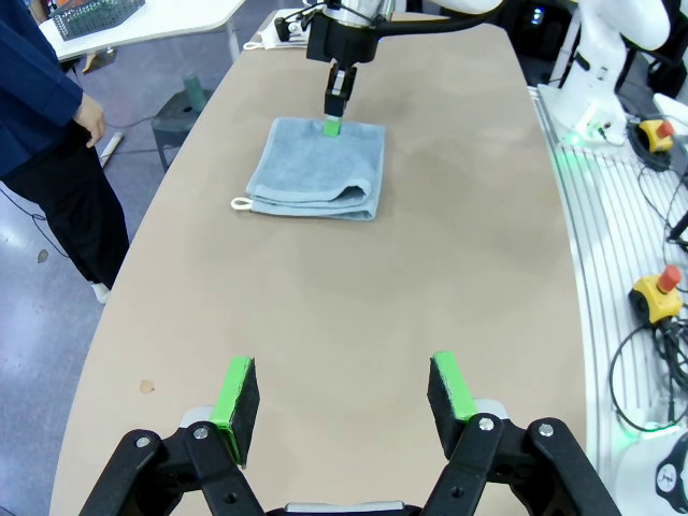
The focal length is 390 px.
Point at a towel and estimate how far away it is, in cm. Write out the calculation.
Location: (318, 171)
Endpoints: (258, 163), (383, 170)
Size in the image = √((383 - 258)² + (170 - 163)²) = 125 px
Real size ≈ 18.1 cm
Distance from the camera = focal length · real size / size in the image = 390 · 18.1 / 125 = 56.5 cm
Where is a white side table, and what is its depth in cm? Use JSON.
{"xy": [172, 17], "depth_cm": 91.9}
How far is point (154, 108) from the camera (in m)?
2.092
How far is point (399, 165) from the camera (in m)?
0.544
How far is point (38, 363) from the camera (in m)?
1.277
